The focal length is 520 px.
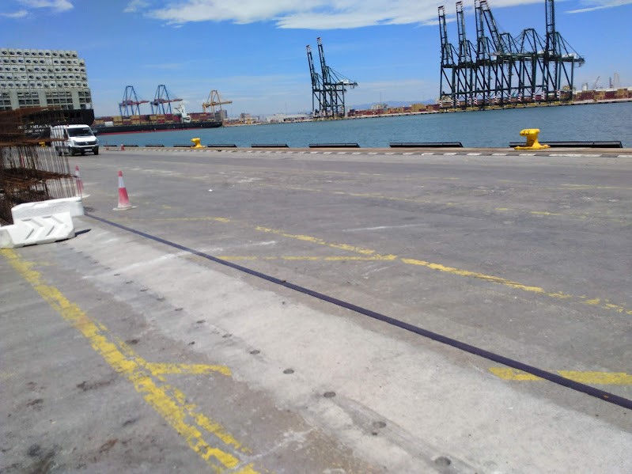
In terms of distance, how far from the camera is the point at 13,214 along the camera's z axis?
29.3ft

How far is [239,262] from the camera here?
711cm

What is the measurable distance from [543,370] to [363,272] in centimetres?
284

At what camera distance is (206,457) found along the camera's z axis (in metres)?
3.00

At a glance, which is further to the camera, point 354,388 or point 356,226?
point 356,226

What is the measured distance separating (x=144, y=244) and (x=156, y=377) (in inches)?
195

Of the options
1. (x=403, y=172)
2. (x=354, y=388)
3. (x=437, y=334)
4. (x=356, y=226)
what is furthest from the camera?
(x=403, y=172)

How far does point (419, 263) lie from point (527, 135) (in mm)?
18087

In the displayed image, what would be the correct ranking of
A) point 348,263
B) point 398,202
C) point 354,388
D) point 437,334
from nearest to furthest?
1. point 354,388
2. point 437,334
3. point 348,263
4. point 398,202

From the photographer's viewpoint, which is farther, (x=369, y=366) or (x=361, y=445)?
(x=369, y=366)

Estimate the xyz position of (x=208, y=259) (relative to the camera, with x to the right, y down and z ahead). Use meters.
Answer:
(-1.53, 0.33, 7.34)

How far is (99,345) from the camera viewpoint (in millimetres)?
4664

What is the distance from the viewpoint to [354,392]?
3586 millimetres

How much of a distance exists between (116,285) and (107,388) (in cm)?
279

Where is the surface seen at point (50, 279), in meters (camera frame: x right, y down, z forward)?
(-3.61, 0.58, 7.00)

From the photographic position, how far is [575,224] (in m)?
8.31

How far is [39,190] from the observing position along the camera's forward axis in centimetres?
1445

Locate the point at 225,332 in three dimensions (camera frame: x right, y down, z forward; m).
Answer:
(-0.84, 0.89, 4.77)

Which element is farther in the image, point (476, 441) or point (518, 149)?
point (518, 149)

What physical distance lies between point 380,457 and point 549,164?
1623 cm

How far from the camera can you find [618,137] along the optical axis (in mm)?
40312

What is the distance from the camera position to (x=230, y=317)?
5.12 m

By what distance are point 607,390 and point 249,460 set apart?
2.40 metres
